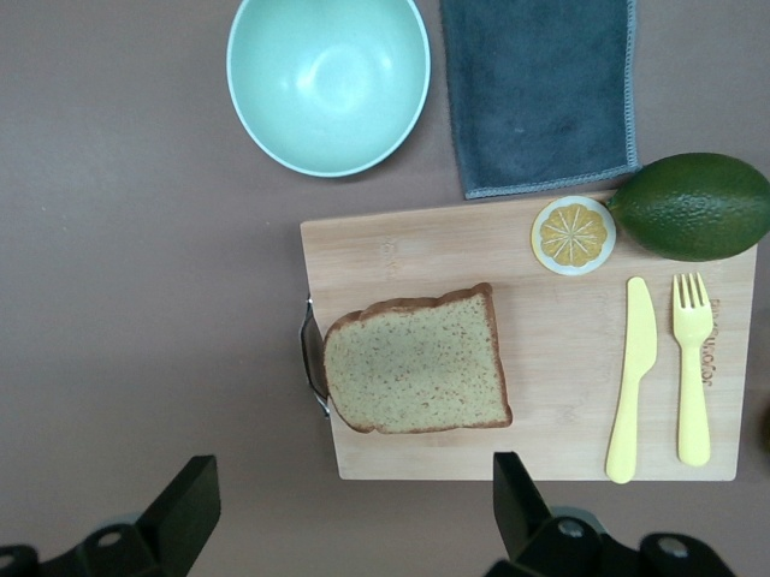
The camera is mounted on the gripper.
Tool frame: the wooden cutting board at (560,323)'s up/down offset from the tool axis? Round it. 1 cm up
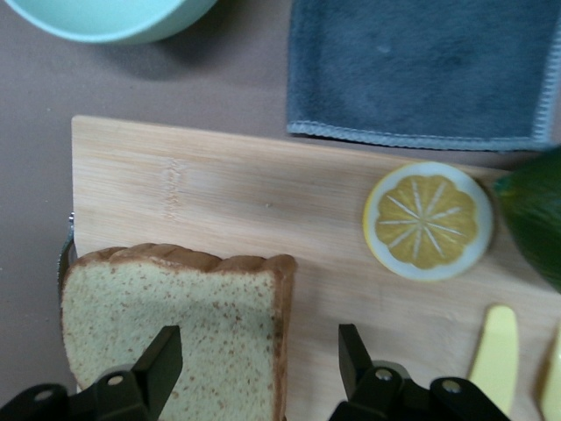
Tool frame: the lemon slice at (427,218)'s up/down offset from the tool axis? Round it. 6 cm up
